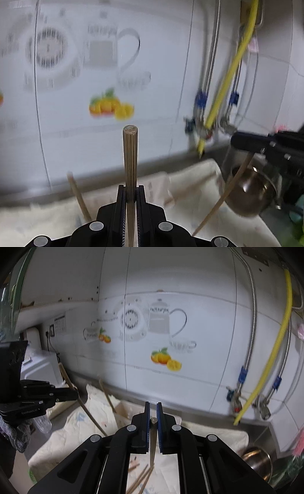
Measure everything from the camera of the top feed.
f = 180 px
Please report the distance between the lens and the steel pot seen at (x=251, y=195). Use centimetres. 42 cm or so.
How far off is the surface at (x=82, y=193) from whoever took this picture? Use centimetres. 35 cm.
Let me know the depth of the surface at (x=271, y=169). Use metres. That's 0.56 m.
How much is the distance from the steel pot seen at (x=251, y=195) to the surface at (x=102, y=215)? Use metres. Around 0.47 m, point to point.
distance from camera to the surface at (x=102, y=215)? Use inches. That's 3 in.
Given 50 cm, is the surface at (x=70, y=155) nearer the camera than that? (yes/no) Yes.
